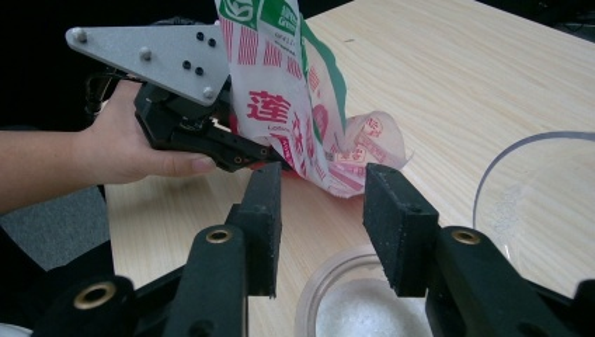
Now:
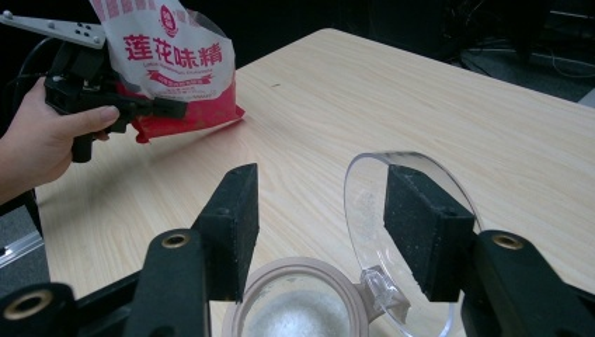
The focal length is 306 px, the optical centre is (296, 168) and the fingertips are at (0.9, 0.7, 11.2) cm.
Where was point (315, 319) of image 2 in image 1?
[396, 319]
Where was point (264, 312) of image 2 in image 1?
[335, 298]
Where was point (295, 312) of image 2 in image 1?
[373, 307]
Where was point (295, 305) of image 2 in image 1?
[372, 297]
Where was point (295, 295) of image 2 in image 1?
[370, 285]
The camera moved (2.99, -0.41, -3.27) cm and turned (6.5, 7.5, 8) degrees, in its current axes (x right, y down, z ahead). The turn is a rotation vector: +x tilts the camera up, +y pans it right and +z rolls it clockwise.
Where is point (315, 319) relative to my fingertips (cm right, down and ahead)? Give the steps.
Same point in image 1: (396, 319)
Lens distortion: small
With the camera's turn undone = (396, 319) rotated by (-6.5, -7.5, -8) degrees = (381, 344)
Shift in x = 381 - 315 = 66 px
Pixels from centre = 381 - 296 = 85 px
Depth = (focal length × move right - pixels from centre × move ahead) / shift = (306 × 2.99 - 85 × (-3.27)) / 66 = (914.94 - (-277.95)) / 66 = 1192.89 / 66 = 18.1 cm
Right of the camera = (x - centre x) × depth / focal length = (315 - 296) × 18.1 / 306 = 1.1 cm
Down from the camera = (y - centre y) × depth / focal length = (319 - 168) × 18.1 / 306 = 8.9 cm
Offset = (right, down, depth) - fingertips = (1.1, 8.9, 18.1) - (0.9, 0.7, 11.2) = (0.2, 8.2, 6.9) cm
If I closed now, would that point be between the fingertips? no
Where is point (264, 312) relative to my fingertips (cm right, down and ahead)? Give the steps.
Same point in image 1: (335, 298)
Lens distortion: small
With the camera's turn undone = (335, 298) rotated by (-6.5, -7.5, -8) degrees = (317, 335)
Shift in x = 317 - 264 = 53 px
Pixels from centre = 317 - 296 = 21 px
Depth = (focal length × move right - pixels from centre × move ahead) / shift = (306 × 2.99 - 21 × (-3.27)) / 53 = (914.94 - (-68.67)) / 53 = 983.61 / 53 = 18.6 cm
Right of the camera = (x - centre x) × depth / focal length = (264 - 296) × 18.6 / 306 = -1.9 cm
Down from the camera = (y - centre y) × depth / focal length = (312 - 168) × 18.6 / 306 = 8.8 cm
Offset = (right, down, depth) - fingertips = (-1.9, 8.8, 18.6) - (0.9, 0.7, 11.2) = (-2.8, 8.1, 7.4) cm
If I closed now, would that point be between the fingertips? no
